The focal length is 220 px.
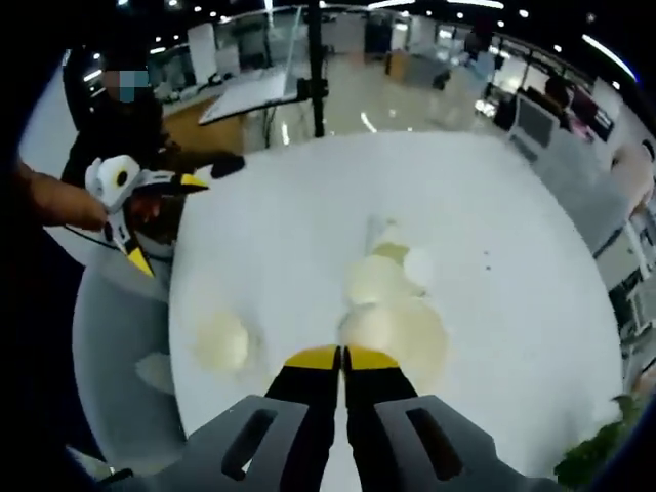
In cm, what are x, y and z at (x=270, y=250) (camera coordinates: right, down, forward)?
(-11.6, 0.2, 35.9)

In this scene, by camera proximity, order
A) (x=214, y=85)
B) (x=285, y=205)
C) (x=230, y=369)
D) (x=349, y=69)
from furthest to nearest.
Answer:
(x=349, y=69), (x=214, y=85), (x=285, y=205), (x=230, y=369)

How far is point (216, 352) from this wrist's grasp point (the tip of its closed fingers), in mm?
170

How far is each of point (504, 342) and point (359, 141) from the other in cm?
59.3

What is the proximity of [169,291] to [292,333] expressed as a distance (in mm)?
273

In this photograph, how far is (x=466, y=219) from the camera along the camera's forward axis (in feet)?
1.33

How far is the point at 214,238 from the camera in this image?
374mm

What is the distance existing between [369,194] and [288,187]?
0.569 ft

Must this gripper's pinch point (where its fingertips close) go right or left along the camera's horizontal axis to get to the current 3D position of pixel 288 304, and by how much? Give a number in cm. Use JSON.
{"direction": "left", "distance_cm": 8.4}

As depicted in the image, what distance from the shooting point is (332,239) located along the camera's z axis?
37.4 cm

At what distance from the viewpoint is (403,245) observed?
11.05 inches

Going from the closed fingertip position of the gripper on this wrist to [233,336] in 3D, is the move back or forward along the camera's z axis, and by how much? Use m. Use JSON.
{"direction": "forward", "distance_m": 0.077}

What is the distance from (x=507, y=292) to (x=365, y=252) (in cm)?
29.1

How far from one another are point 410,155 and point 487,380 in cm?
55.2

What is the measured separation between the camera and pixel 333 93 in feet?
9.83

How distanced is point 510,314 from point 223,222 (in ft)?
1.91

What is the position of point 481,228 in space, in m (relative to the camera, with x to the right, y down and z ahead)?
(0.309, -0.047, 0.395)

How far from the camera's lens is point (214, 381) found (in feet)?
0.78

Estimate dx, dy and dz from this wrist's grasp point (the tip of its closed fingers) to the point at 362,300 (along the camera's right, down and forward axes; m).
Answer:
(0.016, 0.002, 0.109)

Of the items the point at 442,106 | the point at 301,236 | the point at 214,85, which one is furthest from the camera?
the point at 442,106

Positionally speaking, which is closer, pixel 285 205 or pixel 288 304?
pixel 288 304

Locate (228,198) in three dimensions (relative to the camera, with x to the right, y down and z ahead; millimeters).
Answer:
(-246, -115, 434)

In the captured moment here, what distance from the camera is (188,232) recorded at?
1.256 ft

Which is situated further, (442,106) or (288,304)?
(442,106)

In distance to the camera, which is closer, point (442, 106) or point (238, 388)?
point (238, 388)

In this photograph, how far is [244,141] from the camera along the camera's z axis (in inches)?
64.10

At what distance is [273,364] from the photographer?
0.855 ft
